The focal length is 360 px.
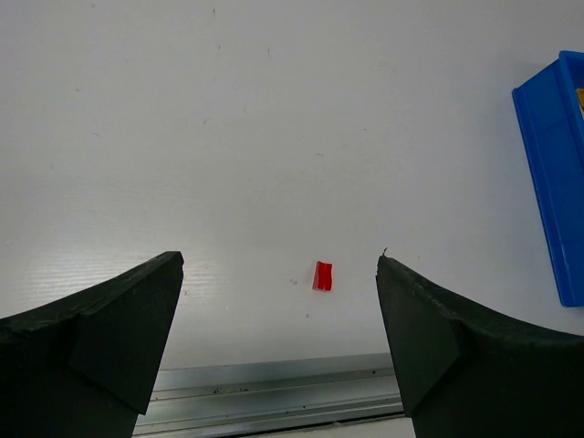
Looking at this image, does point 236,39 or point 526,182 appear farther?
point 526,182

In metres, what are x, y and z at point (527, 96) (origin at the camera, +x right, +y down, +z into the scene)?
(0.351, -0.188, 0.528)

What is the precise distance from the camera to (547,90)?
498mm

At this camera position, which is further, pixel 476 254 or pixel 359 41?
pixel 359 41

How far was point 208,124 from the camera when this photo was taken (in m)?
0.418

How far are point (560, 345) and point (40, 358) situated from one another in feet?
0.283

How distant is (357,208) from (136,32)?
339 mm

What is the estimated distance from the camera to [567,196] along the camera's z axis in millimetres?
472

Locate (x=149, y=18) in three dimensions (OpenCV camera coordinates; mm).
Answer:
(-174, -249, 433)

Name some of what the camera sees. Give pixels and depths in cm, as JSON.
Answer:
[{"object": "metal rail", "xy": [274, 392], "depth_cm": 36.9}]

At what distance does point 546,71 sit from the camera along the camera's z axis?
19.63 inches

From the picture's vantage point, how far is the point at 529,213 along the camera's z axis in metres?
0.506

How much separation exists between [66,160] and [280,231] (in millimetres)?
238

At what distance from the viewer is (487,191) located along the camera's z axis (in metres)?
0.497

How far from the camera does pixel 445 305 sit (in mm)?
90

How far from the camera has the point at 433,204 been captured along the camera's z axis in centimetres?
46.9

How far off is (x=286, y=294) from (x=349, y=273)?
0.079 m

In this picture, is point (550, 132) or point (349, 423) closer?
point (349, 423)
